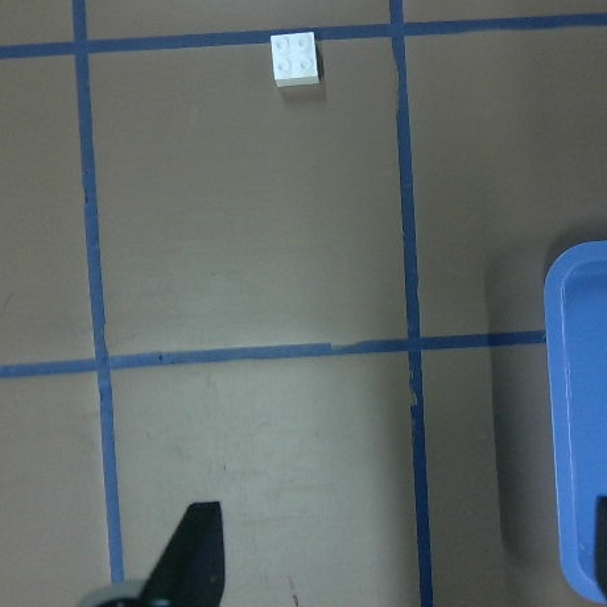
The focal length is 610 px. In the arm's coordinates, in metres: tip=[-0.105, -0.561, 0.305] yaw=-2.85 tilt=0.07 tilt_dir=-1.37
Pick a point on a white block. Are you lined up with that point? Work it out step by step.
White block: pixel (293, 49)
Where the gripper would land: (371, 349)
Gap right in the image ~ -0.056 m
Gap up in the image ~ 0.227 m
Image right, in the arm's axes = (cos(yaw), sin(yaw)) = (cos(-2.85), sin(-2.85)) = (-0.958, -0.287)
Image up, in the arm's axes = (-sin(yaw), cos(yaw)) = (0.287, -0.958)
Move = gap right * image right + gap up * image up = -0.056 * (-0.958, -0.287) + 0.227 * (0.287, -0.958) = (0.119, -0.201) m
New position = tip + move = (-0.105, -0.561) + (0.119, -0.201) = (0.014, -0.762) m
Distance to move = sqrt(0.119**2 + (-0.201)**2) = 0.234 m
Lined up (within 0.02 m)? 0.234 >= 0.02, so no
